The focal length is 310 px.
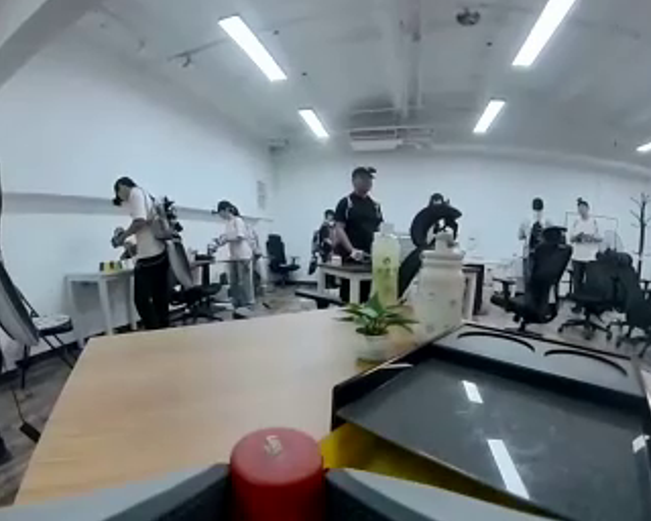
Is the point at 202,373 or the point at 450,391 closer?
the point at 450,391

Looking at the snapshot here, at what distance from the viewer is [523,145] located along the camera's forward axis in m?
5.341

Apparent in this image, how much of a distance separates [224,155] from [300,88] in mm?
1565

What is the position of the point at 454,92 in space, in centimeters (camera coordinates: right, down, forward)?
(218.5, -286.2, 493.6)

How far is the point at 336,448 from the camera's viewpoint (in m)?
0.181

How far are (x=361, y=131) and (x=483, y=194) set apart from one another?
96.98 inches

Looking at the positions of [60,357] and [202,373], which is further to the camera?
[60,357]

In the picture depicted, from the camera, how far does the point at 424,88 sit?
4872mm

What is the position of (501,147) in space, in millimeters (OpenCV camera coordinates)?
(3259, -2166, 5434)

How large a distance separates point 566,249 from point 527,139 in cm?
393.6

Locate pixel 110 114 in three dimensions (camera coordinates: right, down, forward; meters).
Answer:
(-2.215, -1.665, 2.773)

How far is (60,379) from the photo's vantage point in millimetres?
1775

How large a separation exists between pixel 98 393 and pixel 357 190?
2957 millimetres

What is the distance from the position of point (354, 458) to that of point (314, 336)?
37.7cm

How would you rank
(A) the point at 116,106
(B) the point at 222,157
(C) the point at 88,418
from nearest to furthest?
(C) the point at 88,418, (A) the point at 116,106, (B) the point at 222,157

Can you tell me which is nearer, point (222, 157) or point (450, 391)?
point (450, 391)

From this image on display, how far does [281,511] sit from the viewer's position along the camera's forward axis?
74 millimetres

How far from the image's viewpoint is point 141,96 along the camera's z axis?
3.157 meters

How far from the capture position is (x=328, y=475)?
82mm

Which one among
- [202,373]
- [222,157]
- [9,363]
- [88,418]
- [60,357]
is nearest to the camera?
[88,418]

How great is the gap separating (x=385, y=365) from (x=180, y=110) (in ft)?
15.096

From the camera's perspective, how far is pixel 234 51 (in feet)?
11.162

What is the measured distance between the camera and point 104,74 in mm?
2637
